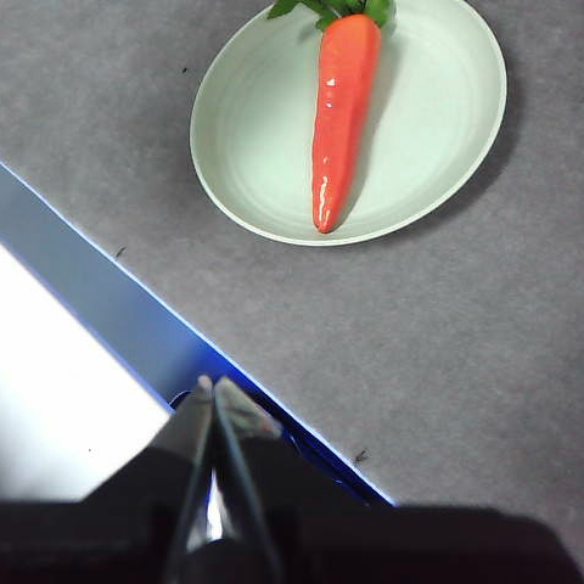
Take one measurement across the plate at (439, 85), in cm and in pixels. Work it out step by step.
Actual span ≈ 19.6 cm
Edge pixels: (191, 131), (502, 116)
Span in the image = sqrt((502 - 191)^2 + (131 - 116)^2) = 311 px
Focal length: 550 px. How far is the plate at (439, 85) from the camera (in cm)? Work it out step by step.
Distance = focal length * actual span / span in the image = 550 * 19.6 / 311 = 34.7 cm
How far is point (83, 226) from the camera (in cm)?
42.1
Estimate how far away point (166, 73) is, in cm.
44.1
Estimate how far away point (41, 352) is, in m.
0.398
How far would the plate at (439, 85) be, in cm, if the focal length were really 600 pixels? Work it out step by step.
Distance = focal length * actual span / span in the image = 600 * 19.6 / 311 = 37.8 cm
